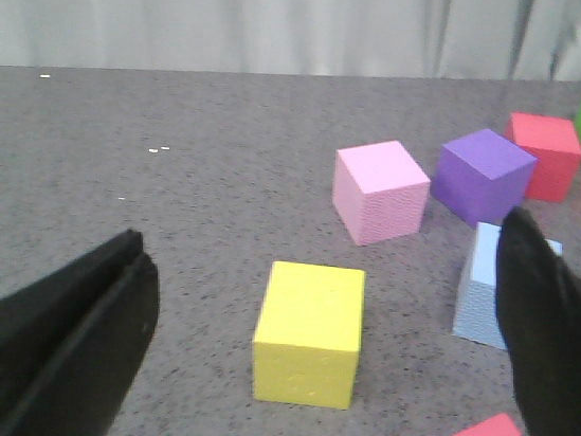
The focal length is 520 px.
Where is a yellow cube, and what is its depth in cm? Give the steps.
Location: (309, 329)
Opposite edges: (300, 403), (315, 266)
Size in pixels = sqrt((315 - 300)**2 + (403 - 266)**2) = 138 px
Actual size ~ 8.3 cm
Depth = focal length * actual size / size in pixels = 520 * 8.3 / 138 = 31.3 cm
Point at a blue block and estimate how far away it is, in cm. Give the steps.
Location: (476, 324)
Opposite edges: (474, 240), (479, 342)
Size in pixels = sqrt((479 - 474)**2 + (342 - 240)**2) = 102 px
Actual size ~ 7.1 cm
Depth = focal length * actual size / size in pixels = 520 * 7.1 / 102 = 36.2 cm
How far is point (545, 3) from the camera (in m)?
0.665
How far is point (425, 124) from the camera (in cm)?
61.3
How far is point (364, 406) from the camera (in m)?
0.330
